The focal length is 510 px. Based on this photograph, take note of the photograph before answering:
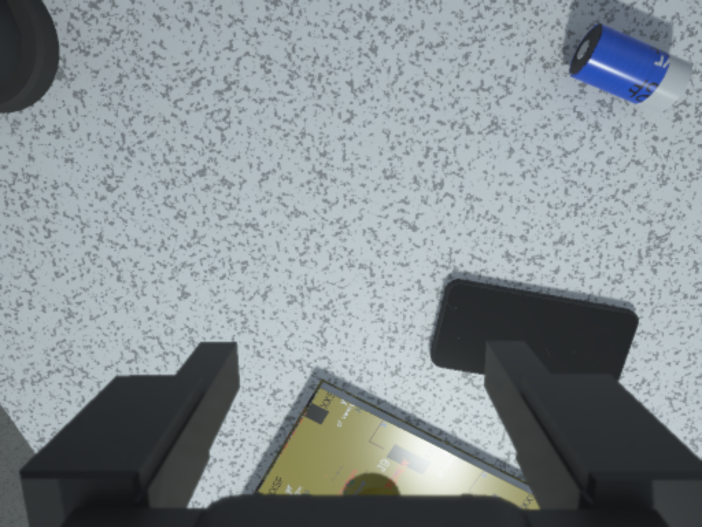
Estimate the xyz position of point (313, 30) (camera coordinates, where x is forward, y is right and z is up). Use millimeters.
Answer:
(332, -24, 150)

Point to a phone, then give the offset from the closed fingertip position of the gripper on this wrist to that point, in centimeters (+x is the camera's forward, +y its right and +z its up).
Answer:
(536, 321), offset (21.3, 13.2, -1.1)

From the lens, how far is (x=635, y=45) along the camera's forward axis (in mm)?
304

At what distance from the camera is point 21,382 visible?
15.79 inches

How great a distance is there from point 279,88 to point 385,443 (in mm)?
271

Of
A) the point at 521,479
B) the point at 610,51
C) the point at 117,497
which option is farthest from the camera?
the point at 521,479

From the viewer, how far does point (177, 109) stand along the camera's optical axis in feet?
1.135

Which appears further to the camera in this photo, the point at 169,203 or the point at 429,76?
the point at 169,203

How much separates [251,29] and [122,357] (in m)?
0.257

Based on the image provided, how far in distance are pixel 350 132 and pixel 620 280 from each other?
0.223 metres

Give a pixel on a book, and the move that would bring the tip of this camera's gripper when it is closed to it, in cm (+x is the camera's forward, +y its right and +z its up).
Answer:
(377, 456), offset (23.7, 1.7, -11.8)

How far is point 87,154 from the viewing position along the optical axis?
0.354 m

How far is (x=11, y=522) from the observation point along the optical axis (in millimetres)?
1228

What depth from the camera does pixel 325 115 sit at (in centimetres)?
34.6

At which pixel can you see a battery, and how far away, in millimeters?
(630, 69), 305 millimeters

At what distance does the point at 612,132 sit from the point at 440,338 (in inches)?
7.23

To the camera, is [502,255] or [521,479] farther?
[521,479]

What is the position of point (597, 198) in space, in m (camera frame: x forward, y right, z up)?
(0.358, 0.172, 0.045)

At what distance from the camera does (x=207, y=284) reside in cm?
37.8

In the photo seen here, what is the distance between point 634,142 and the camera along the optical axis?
13.69 inches
